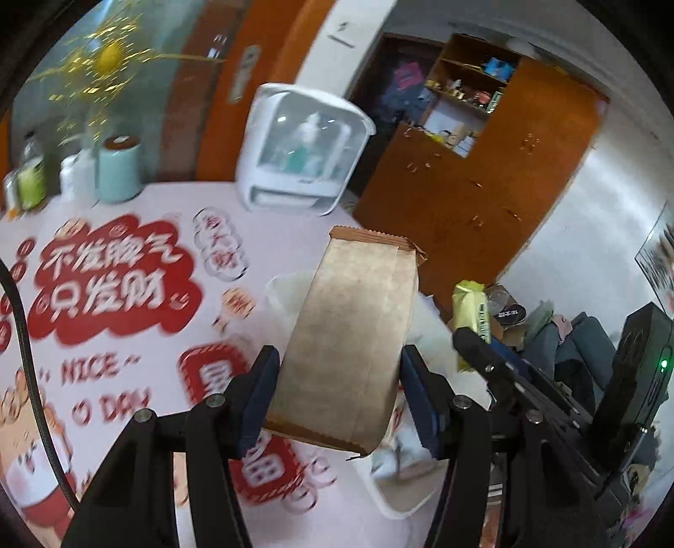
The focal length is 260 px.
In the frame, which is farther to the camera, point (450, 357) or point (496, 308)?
point (496, 308)

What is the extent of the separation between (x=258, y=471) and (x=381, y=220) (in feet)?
7.113

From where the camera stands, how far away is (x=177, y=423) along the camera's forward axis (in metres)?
0.064

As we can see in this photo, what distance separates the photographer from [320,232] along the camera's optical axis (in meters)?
0.621

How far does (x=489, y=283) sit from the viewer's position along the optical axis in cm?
156.7

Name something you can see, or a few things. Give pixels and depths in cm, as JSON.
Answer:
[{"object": "white cabinet box", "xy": [303, 148], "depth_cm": 52.7}, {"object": "pink printed tablecloth", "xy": [169, 202], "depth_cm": 47.1}, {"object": "brown paper snack packet", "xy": [354, 333], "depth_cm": 11.1}]

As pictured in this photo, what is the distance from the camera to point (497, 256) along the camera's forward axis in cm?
148.9

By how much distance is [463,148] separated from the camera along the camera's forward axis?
1594 millimetres

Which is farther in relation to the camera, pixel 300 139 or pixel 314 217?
pixel 314 217

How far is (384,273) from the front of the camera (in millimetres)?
122

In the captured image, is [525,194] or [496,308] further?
[496,308]

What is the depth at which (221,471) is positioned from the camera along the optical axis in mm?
46

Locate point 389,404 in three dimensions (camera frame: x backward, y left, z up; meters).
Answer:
(-0.103, -0.023, -0.052)

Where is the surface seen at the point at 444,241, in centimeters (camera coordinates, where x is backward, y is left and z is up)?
(-177.9, -80.6, 32.6)

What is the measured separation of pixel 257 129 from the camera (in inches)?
17.50

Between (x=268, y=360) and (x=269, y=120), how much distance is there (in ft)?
1.608

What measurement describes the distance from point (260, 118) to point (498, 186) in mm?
1594

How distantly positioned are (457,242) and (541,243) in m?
0.690
